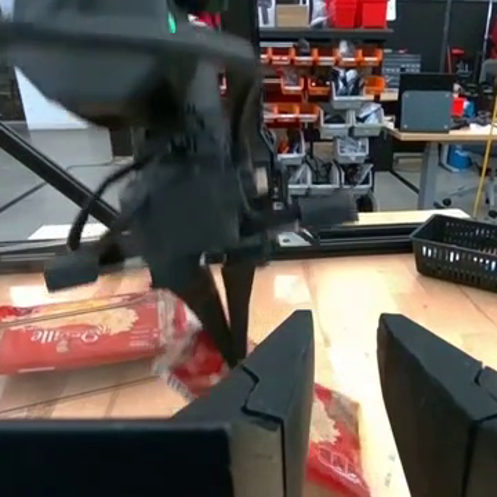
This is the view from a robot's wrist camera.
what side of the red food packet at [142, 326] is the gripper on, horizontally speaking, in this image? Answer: right
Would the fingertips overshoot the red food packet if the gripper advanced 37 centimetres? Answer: yep
